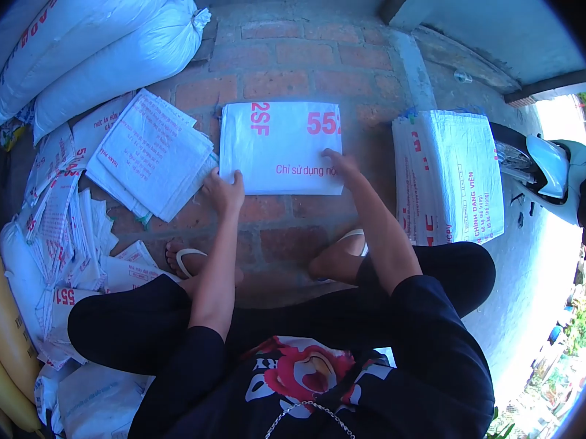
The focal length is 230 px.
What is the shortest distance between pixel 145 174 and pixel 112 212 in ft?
0.680

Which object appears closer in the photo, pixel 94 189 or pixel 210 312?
pixel 210 312

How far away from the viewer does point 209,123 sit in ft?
1.956

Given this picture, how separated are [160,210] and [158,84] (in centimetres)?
44.0

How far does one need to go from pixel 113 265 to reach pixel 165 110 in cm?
53.8

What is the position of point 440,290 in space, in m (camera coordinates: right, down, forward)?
(0.224, 0.104, 0.273)

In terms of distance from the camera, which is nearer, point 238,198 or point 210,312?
point 210,312

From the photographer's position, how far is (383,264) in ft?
1.188

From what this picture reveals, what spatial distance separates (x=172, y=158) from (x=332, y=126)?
1.547 feet

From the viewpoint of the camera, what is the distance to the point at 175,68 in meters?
0.444

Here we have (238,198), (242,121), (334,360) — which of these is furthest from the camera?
(242,121)

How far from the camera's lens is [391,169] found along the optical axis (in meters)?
0.665

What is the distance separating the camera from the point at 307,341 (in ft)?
1.243

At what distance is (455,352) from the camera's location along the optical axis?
17.0 centimetres

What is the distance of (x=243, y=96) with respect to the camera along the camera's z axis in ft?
1.970

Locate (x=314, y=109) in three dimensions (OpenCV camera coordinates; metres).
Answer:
(0.065, -0.317, 0.590)

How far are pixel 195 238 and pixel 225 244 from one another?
0.243m

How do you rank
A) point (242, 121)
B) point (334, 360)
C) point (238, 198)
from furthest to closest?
point (242, 121) → point (238, 198) → point (334, 360)

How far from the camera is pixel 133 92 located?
519 mm

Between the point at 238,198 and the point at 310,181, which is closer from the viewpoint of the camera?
the point at 238,198

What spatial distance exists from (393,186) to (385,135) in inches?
6.63

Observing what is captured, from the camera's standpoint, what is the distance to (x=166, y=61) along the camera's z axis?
1.286ft

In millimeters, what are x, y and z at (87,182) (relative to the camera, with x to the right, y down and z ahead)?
(-744, -141, 555)
